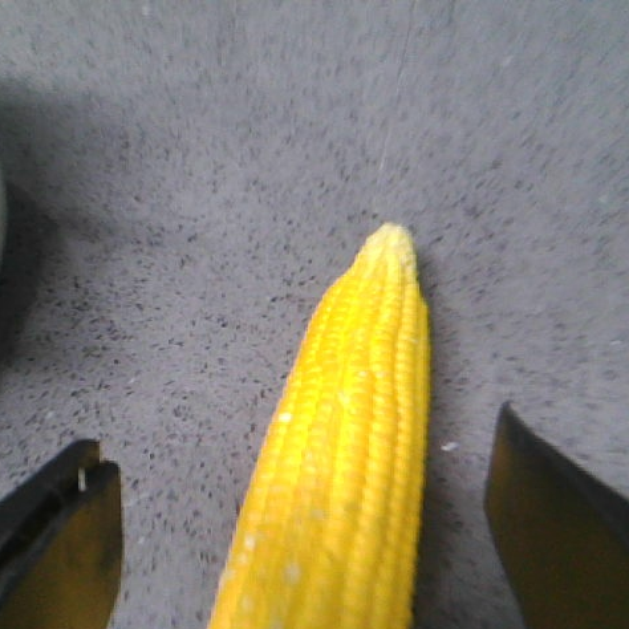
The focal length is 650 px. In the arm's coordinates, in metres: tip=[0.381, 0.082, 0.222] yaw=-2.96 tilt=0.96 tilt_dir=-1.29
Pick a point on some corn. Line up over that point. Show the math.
Corn: at (336, 466)
Going straight down, the gripper lands at: (337, 560)
Offset right in the image ~ 0.001 m
Offset up in the image ~ 0.024 m
Image right, in the arm's axes = (cos(yaw), sin(yaw)) = (cos(-2.96), sin(-2.96)) = (-0.984, -0.181)
Image up, in the arm's axes = (-sin(yaw), cos(yaw)) = (0.181, -0.984)
Move = offset right * image right + offset up * image up = 0.001 * (-0.984, -0.181) + 0.024 * (0.181, -0.984) = (0.003, -0.024) m
Target = tip + move = (0.381, 0.082) + (0.003, -0.024) = (0.384, 0.058) m
Distance to move = sqrt(0.003**2 + (-0.024)**2) = 0.024 m
Lined up before moving (within 0.02 m)? 0.024 >= 0.02, so no
